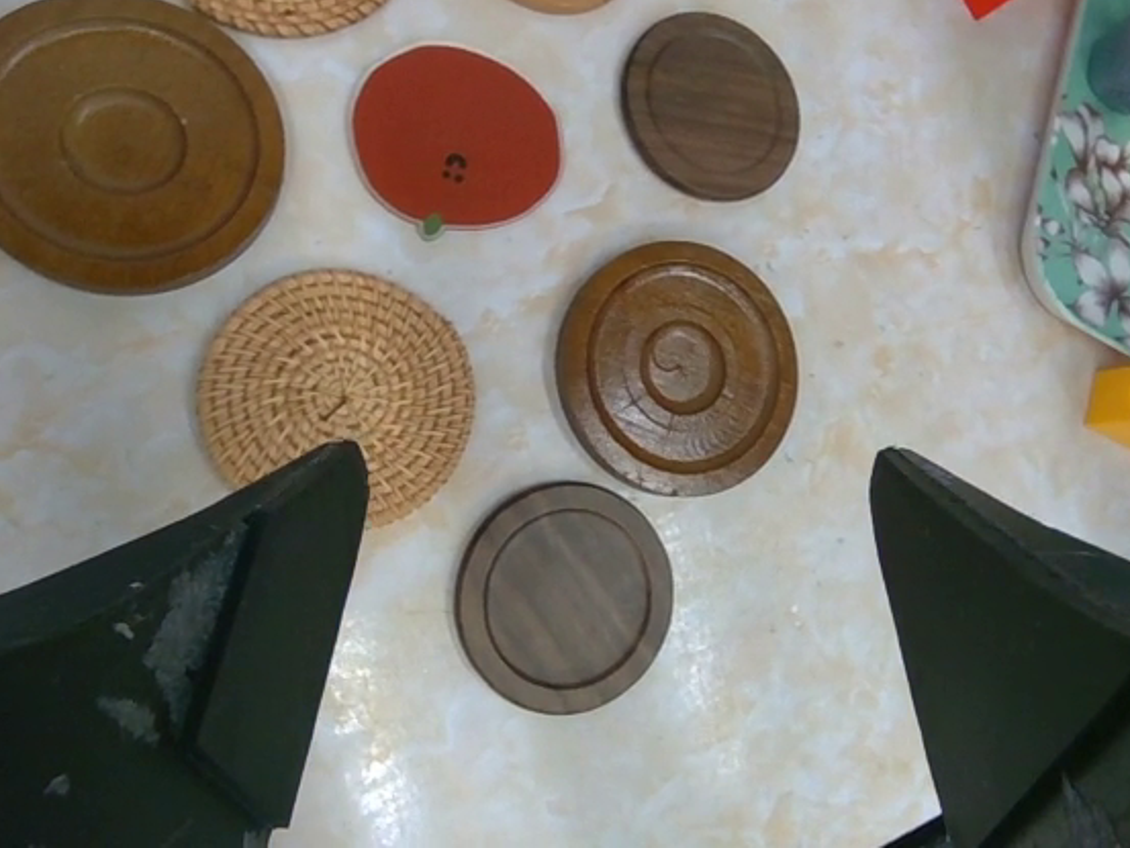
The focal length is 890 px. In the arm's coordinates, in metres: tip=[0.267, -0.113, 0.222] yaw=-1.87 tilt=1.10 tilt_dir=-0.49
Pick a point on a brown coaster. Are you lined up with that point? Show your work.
Brown coaster: at (107, 121)
Going straight down, the gripper lands at: (428, 506)
Error right in the image ≈ -0.121 m
Error up in the image ≈ 0.133 m
Image right, in the arm's axes = (cos(yaw), sin(yaw)) = (cos(-1.87), sin(-1.87)) = (-0.295, -0.956)
Image up, in the arm's axes = (-sin(yaw), cos(yaw)) = (0.956, -0.295)
Move = error right · image right + error up · image up = -0.121 · (-0.295, -0.956) + 0.133 · (0.956, -0.295) = (0.163, 0.076) m
New position = tip + move = (0.267, -0.113) + (0.163, 0.076) = (0.430, -0.037) m
Length of the move = √(0.163² + 0.076²) = 0.180 m
Lined up (within 0.02 m)? 0.180 ≥ 0.02, so no
